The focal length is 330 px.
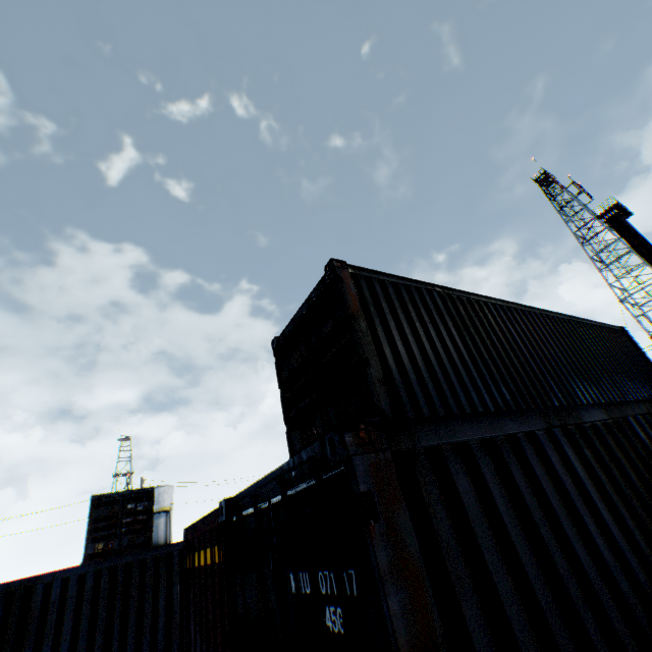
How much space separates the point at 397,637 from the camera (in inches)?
52.7

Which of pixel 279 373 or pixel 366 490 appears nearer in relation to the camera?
pixel 366 490

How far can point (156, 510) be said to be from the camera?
46469 millimetres

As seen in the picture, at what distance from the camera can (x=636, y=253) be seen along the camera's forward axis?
35.1 meters

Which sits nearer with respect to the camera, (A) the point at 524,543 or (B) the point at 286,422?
(A) the point at 524,543

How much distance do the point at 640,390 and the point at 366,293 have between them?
9.04m

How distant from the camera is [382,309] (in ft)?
16.8

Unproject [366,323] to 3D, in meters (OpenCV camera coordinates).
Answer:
(0.57, -0.04, 4.65)

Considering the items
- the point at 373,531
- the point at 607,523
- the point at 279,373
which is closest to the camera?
the point at 373,531

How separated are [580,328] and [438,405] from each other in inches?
294

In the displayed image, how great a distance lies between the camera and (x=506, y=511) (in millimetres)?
2088

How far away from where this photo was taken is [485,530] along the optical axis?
6.32ft

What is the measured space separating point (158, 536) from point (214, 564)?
2124 inches

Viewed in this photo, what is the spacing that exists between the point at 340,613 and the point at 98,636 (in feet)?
29.0

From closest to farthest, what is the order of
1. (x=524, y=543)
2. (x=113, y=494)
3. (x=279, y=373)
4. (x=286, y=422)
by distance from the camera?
(x=524, y=543) → (x=286, y=422) → (x=279, y=373) → (x=113, y=494)

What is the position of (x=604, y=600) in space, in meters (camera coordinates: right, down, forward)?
(1.78, 1.75, 2.08)

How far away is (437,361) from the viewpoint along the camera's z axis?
512 centimetres

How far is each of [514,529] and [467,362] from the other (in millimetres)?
3687

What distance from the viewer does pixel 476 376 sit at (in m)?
5.37

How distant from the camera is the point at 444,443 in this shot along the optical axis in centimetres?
213

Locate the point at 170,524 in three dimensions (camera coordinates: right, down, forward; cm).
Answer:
(-2231, 2845, 4681)

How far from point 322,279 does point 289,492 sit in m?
3.58

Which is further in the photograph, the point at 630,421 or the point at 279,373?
the point at 279,373
